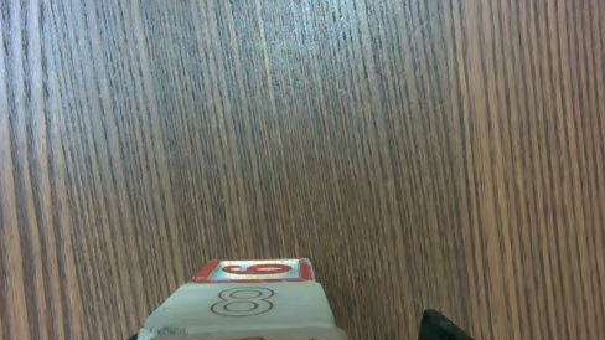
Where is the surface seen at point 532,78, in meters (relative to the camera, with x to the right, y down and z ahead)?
(0.072, -0.028, 0.125)

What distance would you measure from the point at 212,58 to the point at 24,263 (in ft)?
0.273

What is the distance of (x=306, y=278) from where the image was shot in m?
0.096

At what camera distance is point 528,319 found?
0.401 ft

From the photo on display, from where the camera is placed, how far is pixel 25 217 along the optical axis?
0.119 m

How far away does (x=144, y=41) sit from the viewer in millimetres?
121

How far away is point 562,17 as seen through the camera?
12.5cm

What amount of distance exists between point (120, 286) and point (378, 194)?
8.2 cm

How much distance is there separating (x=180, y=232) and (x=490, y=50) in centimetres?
11.0

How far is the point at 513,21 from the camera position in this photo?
12.5cm

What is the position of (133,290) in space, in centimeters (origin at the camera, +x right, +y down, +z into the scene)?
(-5.1, 3.6, 11.9)

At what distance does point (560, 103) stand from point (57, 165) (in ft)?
0.508

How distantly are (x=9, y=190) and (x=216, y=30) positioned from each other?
0.256ft

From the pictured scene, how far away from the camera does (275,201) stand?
0.397 feet

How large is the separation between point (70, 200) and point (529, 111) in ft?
0.469

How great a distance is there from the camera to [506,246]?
0.402 ft

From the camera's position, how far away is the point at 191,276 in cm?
12.0

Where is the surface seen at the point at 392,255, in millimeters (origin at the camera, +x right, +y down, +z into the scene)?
(27, 26, 122)
